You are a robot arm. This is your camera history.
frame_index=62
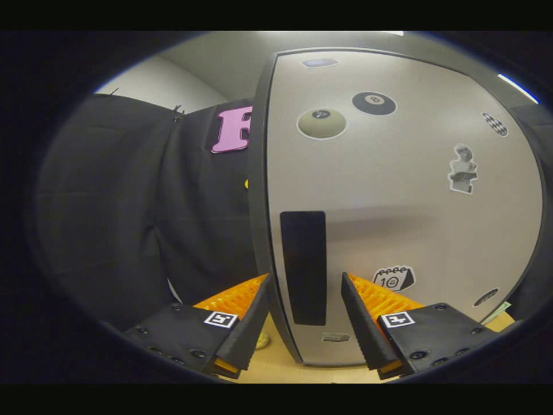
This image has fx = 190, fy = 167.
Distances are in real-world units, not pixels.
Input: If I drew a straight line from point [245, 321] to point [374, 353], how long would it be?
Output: roughly 6.5 cm
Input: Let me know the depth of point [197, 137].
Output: roughly 59.1 cm
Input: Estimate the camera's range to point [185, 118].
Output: roughly 55.5 cm
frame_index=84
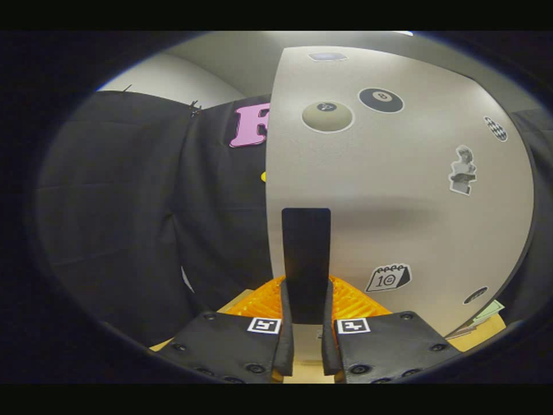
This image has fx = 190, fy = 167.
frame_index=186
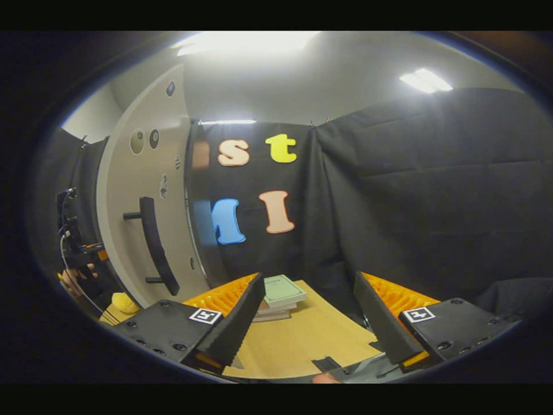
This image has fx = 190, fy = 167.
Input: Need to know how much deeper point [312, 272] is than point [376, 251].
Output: roughly 27.9 cm
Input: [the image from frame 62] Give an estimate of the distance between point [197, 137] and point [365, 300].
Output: roughly 69.7 cm
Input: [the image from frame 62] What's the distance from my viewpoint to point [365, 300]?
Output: roughly 9.1 cm
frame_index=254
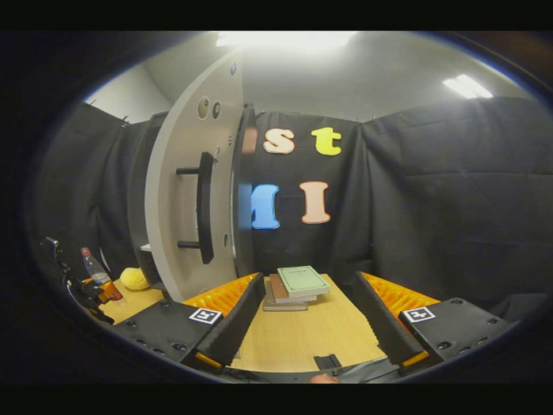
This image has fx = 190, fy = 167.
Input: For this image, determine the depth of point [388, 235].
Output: roughly 91.3 cm
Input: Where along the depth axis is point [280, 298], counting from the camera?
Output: roughly 62.8 cm
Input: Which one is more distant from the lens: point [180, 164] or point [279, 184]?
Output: point [279, 184]
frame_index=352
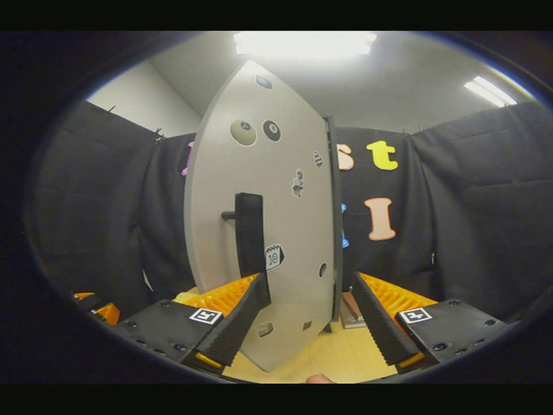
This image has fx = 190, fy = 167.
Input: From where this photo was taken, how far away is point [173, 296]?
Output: roughly 89.4 cm
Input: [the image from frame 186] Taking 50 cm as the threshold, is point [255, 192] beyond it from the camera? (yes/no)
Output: yes
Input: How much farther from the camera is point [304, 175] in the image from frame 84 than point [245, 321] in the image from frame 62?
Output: 8.6 cm
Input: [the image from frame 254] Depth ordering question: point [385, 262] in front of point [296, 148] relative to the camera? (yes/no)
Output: yes
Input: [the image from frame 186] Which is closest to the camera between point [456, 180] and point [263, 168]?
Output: point [456, 180]
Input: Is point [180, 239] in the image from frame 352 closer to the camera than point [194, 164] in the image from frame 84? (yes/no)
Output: no
